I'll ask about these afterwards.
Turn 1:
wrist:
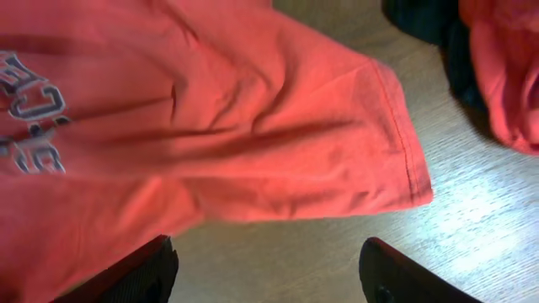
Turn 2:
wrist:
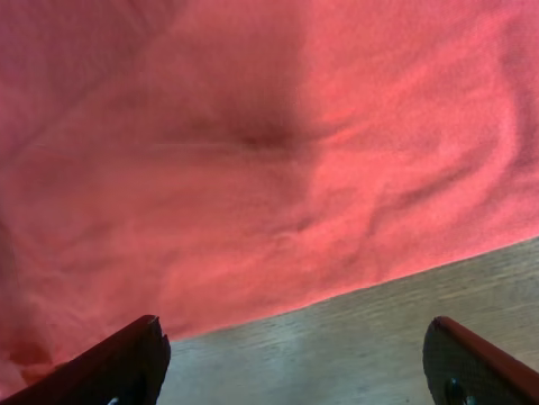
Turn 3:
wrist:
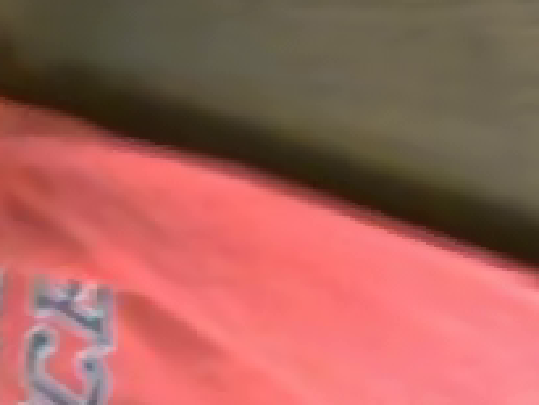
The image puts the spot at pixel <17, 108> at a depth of 13.3 inches.
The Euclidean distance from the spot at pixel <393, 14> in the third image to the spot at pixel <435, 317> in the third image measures 3.6 inches.
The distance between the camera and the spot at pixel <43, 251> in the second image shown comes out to 9.8 inches.
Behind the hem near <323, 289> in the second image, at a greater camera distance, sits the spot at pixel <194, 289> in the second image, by 1.3 inches.
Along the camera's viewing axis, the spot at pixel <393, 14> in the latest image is 10.4 inches out.
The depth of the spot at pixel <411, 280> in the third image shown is 9.7 inches.
